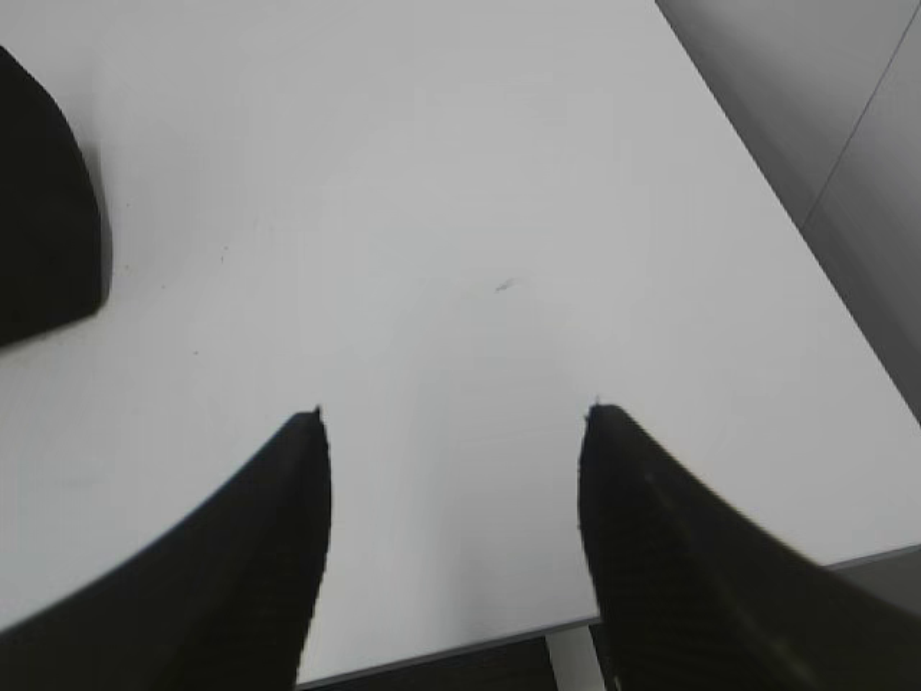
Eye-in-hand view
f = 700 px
fingertip plane to the bag near (43,216) ... 10.0 inches.
sideways offset of the bag near (43,216) from fingertips ... 8.0 inches left.
